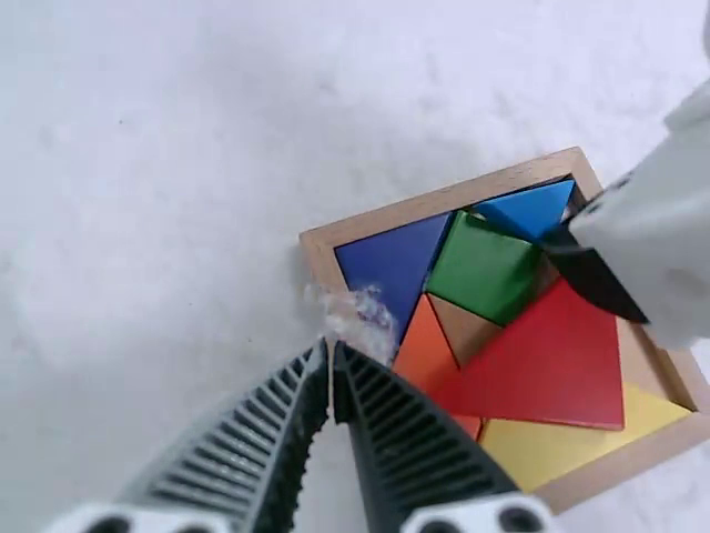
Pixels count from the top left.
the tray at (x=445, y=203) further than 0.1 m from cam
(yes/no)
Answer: yes
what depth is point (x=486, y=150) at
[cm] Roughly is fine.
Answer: 21 cm from the camera.
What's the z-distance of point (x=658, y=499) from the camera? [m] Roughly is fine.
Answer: Point (x=658, y=499) sits about 0.17 m away.
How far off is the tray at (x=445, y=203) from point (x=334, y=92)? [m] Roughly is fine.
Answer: approx 0.07 m
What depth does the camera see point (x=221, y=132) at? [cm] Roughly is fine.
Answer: About 20 cm.
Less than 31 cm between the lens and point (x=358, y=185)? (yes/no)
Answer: yes
